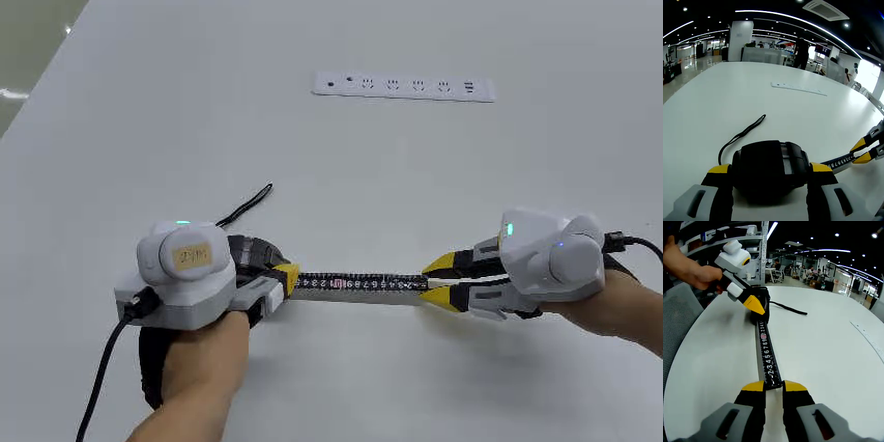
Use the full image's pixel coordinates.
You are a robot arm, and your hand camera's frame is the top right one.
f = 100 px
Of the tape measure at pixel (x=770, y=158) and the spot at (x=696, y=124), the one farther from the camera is the spot at (x=696, y=124).
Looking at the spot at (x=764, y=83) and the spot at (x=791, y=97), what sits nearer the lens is the spot at (x=791, y=97).
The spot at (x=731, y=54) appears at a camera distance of 391 centimetres.
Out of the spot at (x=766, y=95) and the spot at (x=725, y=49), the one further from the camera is the spot at (x=725, y=49).
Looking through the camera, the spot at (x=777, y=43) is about 515 centimetres away.
